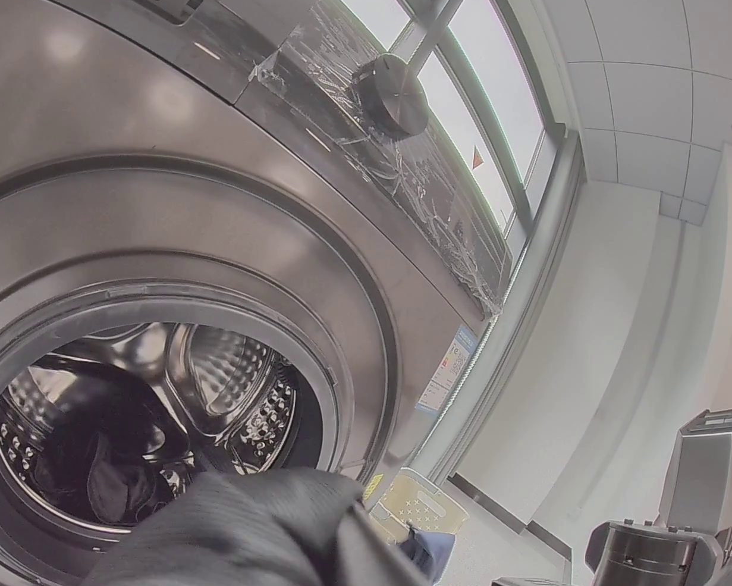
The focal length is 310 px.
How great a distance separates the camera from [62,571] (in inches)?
4.31

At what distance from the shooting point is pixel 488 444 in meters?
2.135

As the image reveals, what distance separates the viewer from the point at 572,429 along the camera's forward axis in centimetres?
190.3

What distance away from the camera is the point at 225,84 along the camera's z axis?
134 mm

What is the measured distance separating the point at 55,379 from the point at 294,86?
49.5cm

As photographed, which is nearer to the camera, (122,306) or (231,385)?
(122,306)

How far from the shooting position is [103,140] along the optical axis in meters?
0.104

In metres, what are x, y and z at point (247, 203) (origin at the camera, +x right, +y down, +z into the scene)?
(-0.068, -0.055, 0.172)

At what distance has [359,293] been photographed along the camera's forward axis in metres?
0.248

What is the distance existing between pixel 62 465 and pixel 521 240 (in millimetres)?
2571

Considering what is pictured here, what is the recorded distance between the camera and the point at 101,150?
0.345 ft

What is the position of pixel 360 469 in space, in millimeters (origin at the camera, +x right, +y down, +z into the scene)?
(-1, 205, 328)

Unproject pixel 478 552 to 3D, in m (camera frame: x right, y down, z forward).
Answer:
(0.791, 1.557, 1.502)

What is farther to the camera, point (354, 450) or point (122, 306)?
point (354, 450)

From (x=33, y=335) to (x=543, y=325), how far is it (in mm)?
2646

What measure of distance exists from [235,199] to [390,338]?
0.177 metres

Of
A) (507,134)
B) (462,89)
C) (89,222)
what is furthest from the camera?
(507,134)

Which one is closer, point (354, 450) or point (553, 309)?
point (354, 450)

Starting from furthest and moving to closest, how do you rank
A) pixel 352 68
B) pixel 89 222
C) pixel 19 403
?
pixel 19 403 > pixel 352 68 > pixel 89 222

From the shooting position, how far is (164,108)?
0.119 m

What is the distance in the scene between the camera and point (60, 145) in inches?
3.57

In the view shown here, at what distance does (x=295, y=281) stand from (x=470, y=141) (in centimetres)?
173.7

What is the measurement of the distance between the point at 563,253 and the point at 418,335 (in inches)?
102.43
